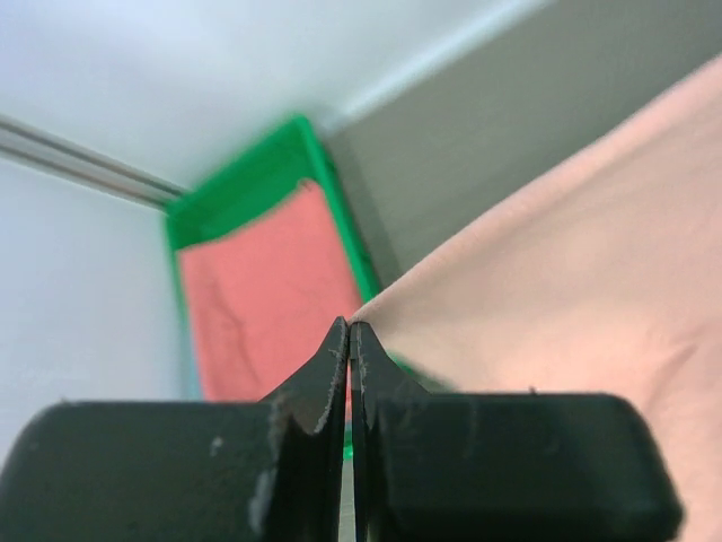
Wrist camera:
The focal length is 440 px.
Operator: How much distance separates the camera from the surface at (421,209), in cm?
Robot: 48.9 centimeters.
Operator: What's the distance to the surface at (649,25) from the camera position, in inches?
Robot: 16.3 inches.
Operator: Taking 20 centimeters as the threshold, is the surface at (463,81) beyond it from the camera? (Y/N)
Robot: Y.
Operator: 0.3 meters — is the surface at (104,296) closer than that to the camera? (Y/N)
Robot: N.
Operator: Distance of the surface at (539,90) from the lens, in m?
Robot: 0.451 meters.
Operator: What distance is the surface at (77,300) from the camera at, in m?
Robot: 0.439 meters.
